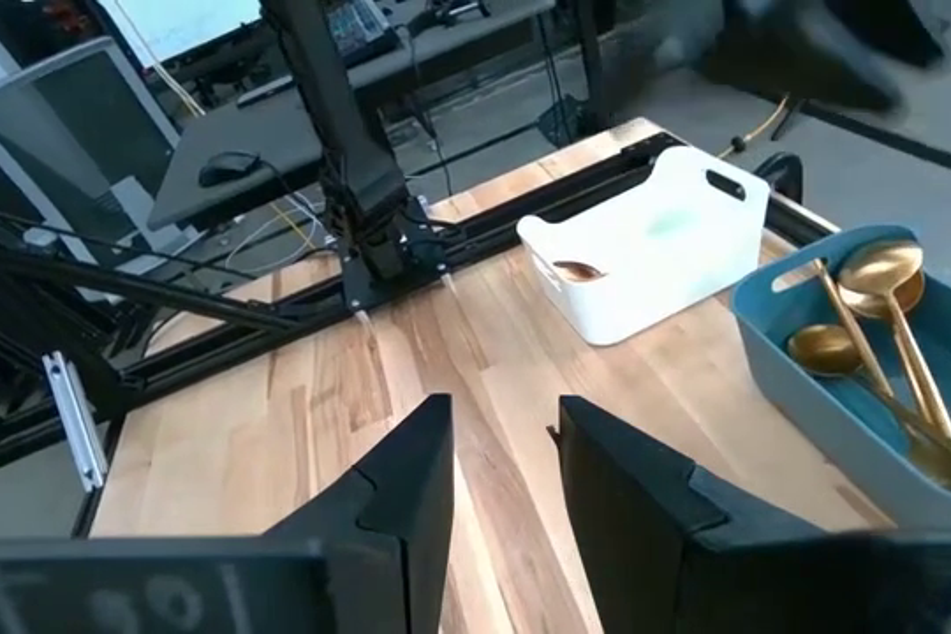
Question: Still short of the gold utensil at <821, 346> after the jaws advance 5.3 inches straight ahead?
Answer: yes

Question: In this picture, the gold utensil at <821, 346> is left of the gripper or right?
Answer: right

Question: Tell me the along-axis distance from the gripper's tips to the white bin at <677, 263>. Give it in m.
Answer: 0.366 metres

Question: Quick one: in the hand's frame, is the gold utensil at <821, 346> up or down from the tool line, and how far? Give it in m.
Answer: 0.109 metres down

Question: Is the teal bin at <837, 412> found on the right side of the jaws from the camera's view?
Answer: yes

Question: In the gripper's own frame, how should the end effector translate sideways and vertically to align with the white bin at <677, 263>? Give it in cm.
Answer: 17.1 centimetres right, 7.0 centimetres down

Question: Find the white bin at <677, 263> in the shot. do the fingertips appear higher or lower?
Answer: lower

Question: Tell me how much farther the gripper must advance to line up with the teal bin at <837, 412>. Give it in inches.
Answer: 7.2 inches

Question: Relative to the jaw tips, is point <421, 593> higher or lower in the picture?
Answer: lower

